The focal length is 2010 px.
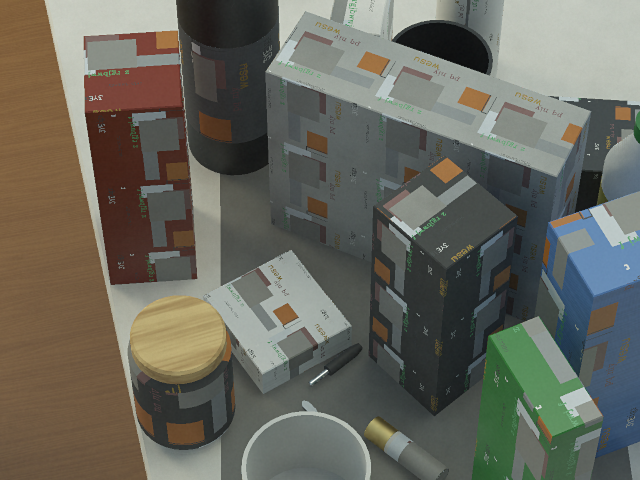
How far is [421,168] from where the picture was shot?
1423 millimetres

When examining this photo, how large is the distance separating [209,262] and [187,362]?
18.9cm

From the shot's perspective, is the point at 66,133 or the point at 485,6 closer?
the point at 485,6

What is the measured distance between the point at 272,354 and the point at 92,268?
89.0cm

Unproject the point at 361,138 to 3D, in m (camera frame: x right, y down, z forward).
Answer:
(0.030, -0.072, 1.428)

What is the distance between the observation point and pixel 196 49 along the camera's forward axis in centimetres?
148.6

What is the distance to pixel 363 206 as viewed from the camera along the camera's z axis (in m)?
1.49

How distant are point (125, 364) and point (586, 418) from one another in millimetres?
401

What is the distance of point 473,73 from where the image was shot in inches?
55.82

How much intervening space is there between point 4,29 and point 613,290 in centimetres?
143.8

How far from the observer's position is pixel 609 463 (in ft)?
4.71

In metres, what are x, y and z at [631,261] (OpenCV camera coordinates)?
(0.198, 0.014, 1.273)

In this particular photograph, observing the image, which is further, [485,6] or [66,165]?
[66,165]

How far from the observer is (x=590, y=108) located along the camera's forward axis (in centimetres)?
154.1

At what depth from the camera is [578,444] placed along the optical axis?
1.25 meters

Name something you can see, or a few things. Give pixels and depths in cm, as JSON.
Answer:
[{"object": "jar", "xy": [181, 372], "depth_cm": 136.3}, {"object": "box", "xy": [280, 321], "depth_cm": 147.6}]

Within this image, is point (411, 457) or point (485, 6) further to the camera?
point (485, 6)

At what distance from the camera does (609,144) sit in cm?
152.0
